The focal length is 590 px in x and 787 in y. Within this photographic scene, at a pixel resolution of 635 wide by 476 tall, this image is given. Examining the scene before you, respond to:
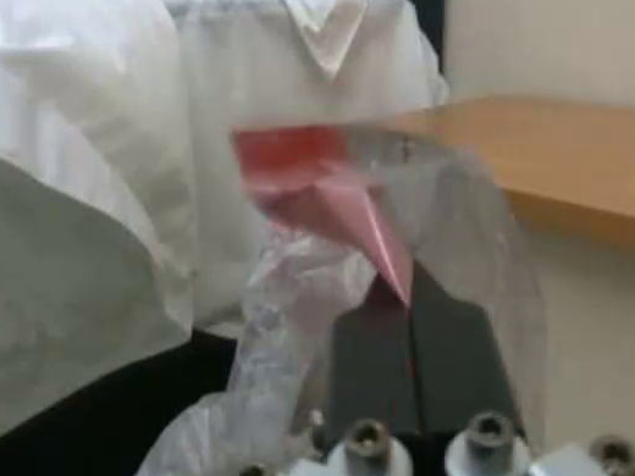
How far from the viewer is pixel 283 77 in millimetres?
583

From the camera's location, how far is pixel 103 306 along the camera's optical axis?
1.396 ft

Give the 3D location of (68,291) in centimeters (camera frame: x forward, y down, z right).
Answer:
(40.9, 2.7, -16.6)

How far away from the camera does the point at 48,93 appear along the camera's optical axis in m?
0.295

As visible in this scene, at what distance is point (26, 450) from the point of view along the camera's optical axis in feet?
1.535

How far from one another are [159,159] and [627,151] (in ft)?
1.045

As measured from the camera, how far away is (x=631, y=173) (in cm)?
34.7

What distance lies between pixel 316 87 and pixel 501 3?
0.846 ft

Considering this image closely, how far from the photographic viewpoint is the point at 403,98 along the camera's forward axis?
0.689 metres

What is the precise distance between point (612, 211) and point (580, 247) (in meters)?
0.032

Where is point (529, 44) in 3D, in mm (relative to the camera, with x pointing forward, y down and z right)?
(679, -170, 248)

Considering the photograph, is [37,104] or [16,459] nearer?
[37,104]

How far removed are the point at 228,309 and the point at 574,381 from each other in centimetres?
31.2

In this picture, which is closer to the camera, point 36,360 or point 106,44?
point 106,44

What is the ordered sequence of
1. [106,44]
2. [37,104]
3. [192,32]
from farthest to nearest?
[192,32] > [106,44] > [37,104]

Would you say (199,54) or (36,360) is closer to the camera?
(36,360)

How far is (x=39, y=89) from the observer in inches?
11.42

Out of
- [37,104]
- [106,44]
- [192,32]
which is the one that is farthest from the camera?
[192,32]

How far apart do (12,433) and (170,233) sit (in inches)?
6.91

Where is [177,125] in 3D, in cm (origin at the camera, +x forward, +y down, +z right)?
(41.3, -5.8, -9.5)

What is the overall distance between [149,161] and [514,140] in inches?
10.54

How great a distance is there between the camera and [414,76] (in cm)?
70.6

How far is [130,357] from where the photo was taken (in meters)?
0.453
